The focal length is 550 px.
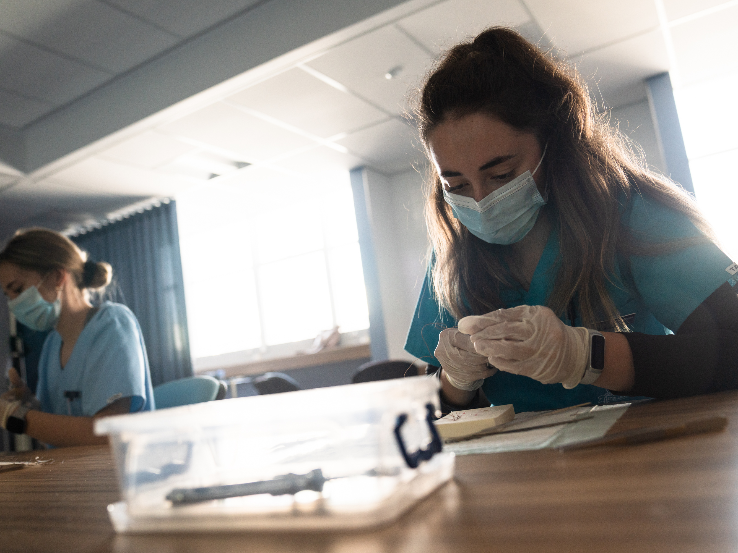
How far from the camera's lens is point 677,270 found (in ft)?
3.18

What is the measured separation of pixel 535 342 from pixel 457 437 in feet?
0.58

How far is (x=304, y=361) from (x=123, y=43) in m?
3.05

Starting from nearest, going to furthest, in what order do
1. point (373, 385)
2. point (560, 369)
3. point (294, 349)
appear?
point (373, 385), point (560, 369), point (294, 349)

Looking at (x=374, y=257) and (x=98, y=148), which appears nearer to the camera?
(x=98, y=148)

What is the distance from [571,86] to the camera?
3.90 feet

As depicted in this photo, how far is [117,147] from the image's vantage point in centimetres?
397

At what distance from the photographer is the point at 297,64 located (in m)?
3.21

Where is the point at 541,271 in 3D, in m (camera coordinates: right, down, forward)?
(0.36, -0.01, 1.15)

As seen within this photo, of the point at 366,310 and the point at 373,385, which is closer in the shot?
the point at 373,385

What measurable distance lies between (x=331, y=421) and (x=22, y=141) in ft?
15.6

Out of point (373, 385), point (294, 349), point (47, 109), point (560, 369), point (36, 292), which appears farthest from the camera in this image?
point (294, 349)

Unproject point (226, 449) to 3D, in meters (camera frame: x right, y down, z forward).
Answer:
(-0.11, 0.14, 0.44)

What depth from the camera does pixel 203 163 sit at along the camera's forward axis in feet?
15.1

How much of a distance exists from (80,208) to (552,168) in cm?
508

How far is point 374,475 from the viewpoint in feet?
1.27

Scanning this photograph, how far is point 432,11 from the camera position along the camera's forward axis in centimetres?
286

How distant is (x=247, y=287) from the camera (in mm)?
6362

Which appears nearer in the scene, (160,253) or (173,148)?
(173,148)

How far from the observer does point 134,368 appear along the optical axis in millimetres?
1904

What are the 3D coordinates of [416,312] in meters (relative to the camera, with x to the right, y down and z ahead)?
(0.12, 0.09, 1.36)

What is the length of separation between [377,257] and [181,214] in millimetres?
2155

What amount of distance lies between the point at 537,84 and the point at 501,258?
39cm
